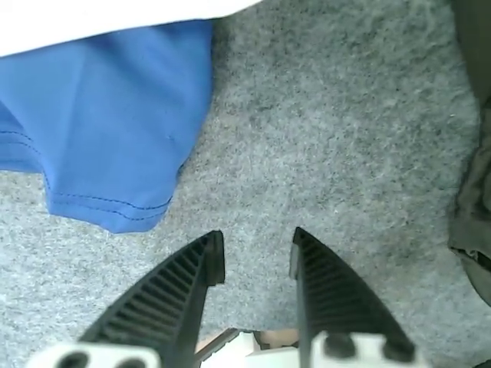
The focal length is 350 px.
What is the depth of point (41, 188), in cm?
18.2
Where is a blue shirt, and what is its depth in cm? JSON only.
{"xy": [100, 115], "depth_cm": 12.4}
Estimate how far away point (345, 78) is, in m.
0.16
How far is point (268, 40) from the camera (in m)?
0.15
